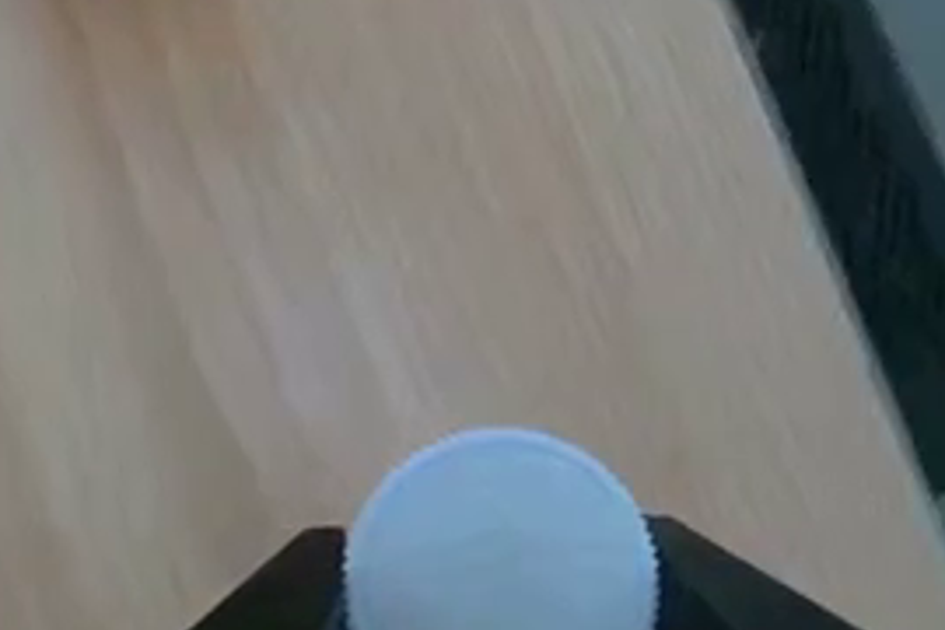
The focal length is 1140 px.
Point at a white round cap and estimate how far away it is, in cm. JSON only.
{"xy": [505, 586], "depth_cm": 9.4}
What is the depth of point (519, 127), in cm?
17.0
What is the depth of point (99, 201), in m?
0.164
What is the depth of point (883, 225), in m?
0.631
